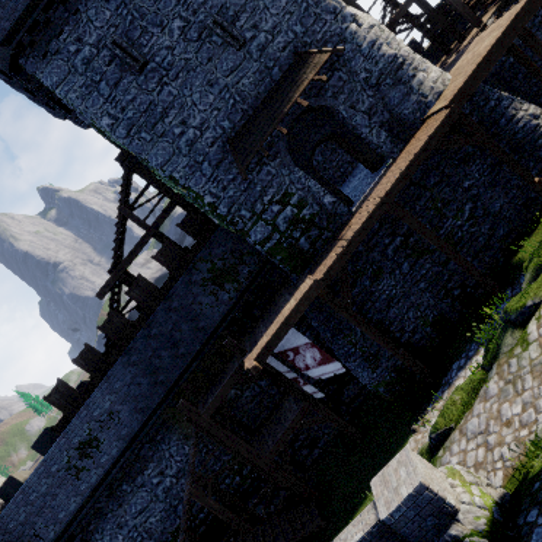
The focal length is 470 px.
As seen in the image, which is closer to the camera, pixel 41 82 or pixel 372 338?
pixel 372 338

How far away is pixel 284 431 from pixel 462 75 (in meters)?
15.3

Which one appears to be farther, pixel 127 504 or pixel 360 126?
pixel 127 504

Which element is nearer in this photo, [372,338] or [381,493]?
[381,493]

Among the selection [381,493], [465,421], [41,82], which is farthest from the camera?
[41,82]

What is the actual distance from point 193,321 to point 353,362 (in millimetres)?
7316

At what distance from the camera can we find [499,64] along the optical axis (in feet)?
71.3

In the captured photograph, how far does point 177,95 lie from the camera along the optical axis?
18.5m

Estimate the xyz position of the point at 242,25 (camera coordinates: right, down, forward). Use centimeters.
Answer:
(-112, -962, 1856)

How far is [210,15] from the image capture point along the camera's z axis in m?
18.4

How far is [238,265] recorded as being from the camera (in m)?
21.2

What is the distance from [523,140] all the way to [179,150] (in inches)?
537

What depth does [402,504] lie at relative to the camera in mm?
7553

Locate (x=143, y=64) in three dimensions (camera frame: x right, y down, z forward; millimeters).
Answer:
(-4945, -7967, 18229)

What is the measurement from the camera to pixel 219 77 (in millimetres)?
18623

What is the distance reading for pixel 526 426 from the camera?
31.8 feet

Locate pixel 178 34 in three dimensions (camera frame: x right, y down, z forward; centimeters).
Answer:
(-361, -921, 1838)

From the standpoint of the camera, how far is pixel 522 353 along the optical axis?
430 inches

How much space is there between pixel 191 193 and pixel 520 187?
13.2 m

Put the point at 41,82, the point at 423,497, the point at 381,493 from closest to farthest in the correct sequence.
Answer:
the point at 423,497 < the point at 381,493 < the point at 41,82

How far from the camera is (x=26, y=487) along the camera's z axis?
20018 mm

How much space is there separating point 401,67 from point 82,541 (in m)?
24.7

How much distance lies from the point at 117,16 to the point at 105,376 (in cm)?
1472
